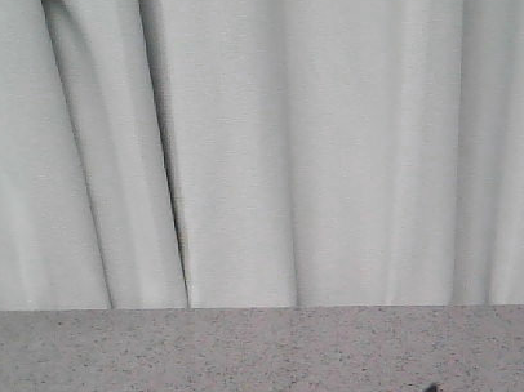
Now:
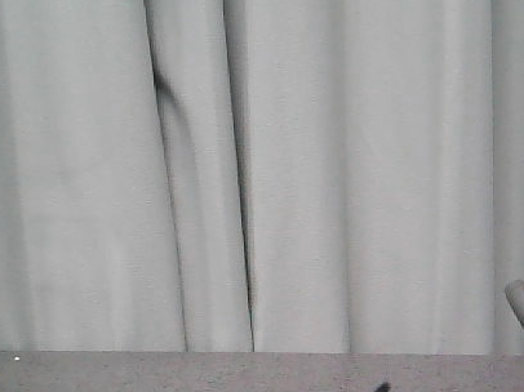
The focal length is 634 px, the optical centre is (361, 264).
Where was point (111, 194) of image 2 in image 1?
out of view
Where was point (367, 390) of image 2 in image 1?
[316, 360]
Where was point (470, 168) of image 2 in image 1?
[434, 103]
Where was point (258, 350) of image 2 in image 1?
[194, 303]
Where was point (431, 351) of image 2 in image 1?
[385, 300]
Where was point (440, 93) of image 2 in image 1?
[402, 10]
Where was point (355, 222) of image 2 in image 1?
[300, 158]
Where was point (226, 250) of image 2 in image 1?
[148, 198]
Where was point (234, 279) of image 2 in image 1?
[160, 229]
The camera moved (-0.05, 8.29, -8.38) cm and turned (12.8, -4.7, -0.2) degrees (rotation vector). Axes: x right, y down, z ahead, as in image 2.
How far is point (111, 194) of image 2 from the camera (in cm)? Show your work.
Same point in image 1: out of view, so can't triangulate
Depth ≈ 65.6 cm
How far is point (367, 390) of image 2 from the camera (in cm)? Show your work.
Same point in image 1: (316, 360)
Lens distortion: small
Corrected for the turn = (316, 360) rotated by (-12.8, 4.7, 0.2) degrees = (367, 512)
Shift in y = 512 − 390 = 122 px
Pixels from centre = 512 − 264 = 248 px
Depth = (focal length × move down − pixels from centre × move ahead) / shift = (634 × 8.29 − 248 × (-8.38)) / 122 = (5255.86 − (-2078.24)) / 122 = 7334.1 / 122 = 60.1 cm
